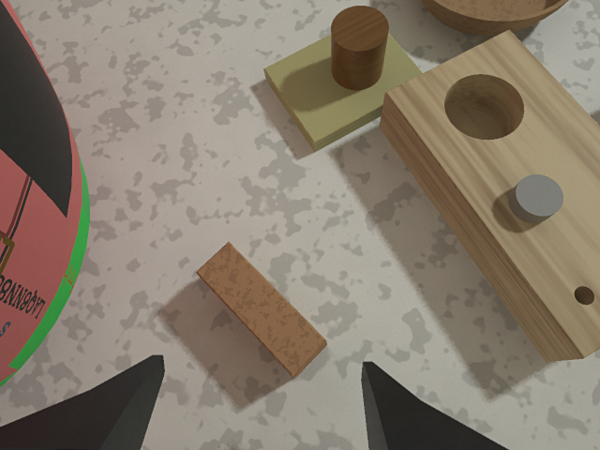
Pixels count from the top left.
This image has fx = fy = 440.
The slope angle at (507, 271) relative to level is 90°.
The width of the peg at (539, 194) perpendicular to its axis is 1.8cm.
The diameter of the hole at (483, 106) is 3.4cm.
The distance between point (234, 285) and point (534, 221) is 12.1cm.
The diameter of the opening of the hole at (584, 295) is 0.7cm.
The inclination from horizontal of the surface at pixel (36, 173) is 77°.
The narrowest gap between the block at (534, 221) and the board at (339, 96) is 0.5cm.
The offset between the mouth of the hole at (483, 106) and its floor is 2.6cm.
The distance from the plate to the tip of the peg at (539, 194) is 0.8cm.
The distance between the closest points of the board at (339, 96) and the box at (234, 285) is 6.5cm.
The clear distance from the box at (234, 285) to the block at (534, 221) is 7.7cm.
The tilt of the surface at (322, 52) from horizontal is 0°.
